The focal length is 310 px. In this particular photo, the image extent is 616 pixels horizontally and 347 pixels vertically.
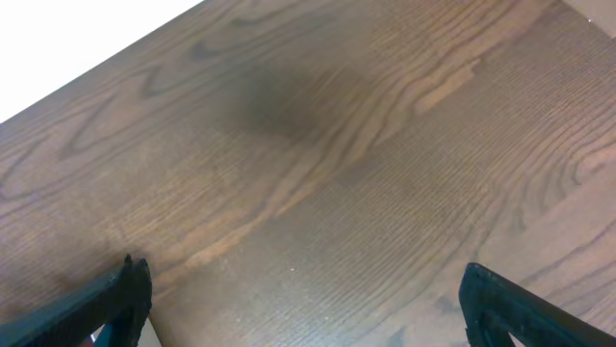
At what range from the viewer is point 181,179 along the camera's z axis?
1.329ft

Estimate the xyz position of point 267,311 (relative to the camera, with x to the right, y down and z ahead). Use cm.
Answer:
(-4.3, 15.8, 35.2)

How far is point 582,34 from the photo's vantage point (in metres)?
0.42

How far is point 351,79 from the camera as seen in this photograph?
428 mm

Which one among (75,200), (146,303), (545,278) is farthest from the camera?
(75,200)

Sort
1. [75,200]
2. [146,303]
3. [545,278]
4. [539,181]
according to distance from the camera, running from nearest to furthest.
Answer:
[146,303]
[545,278]
[539,181]
[75,200]

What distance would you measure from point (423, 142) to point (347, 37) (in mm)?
187

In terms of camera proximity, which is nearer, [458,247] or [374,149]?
[458,247]

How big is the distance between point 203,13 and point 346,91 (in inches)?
10.13

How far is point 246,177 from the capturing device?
15.70 inches

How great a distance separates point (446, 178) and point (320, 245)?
17.2 centimetres

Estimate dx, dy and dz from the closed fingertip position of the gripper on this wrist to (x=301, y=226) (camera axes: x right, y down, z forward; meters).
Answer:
(-0.004, 0.030, 0.281)

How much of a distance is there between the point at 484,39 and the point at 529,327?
47.0 cm

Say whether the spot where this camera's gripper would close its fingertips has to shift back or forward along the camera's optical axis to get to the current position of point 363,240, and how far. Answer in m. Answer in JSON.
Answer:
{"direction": "forward", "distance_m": 0.271}

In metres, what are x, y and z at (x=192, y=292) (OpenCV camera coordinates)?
(-0.132, 0.141, 0.364)

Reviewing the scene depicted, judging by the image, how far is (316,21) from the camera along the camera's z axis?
0.46m

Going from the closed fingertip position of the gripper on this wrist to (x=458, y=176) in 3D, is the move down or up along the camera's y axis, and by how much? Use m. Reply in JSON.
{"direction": "up", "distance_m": 0.029}

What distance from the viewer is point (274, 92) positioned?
43.1cm

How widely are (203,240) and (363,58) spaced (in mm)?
322

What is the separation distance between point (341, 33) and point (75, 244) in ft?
1.49

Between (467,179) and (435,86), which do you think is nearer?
(467,179)

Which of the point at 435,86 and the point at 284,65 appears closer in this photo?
the point at 435,86

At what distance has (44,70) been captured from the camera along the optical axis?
0.42m

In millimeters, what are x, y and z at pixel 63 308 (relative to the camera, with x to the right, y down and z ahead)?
(-56, 31, 71)

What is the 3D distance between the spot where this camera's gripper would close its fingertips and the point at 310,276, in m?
0.28

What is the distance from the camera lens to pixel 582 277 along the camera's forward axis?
338 mm

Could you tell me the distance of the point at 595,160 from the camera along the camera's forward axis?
1.222ft
